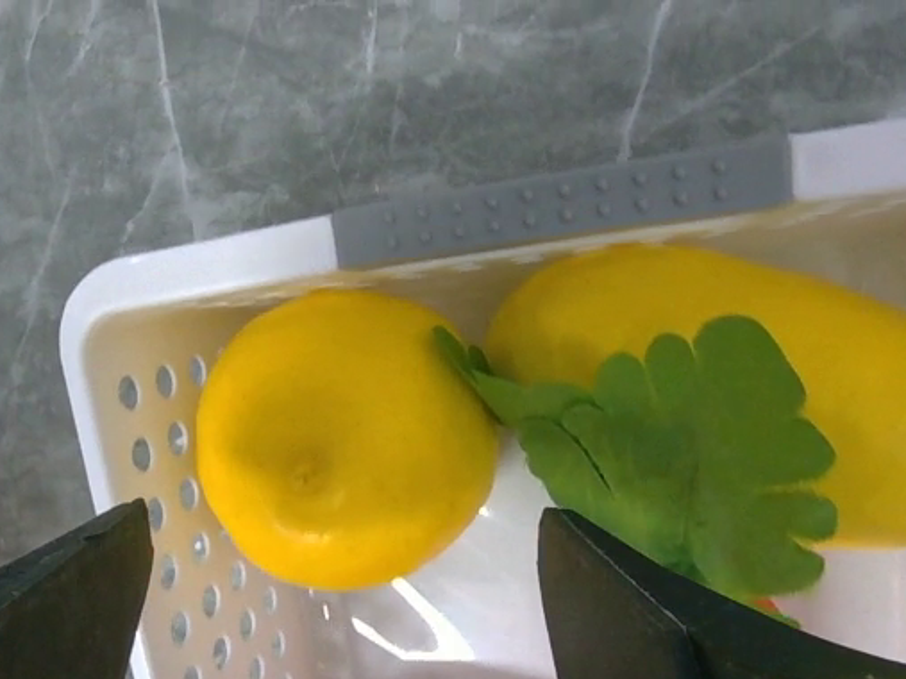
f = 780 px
the long yellow fruit located at column 890, row 402 left/right of gripper: Right.
the round yellow fruit located at column 345, row 438 forward offset from the fingertips along the approach axis: 25 mm.
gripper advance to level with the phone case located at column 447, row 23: Phone case not found.
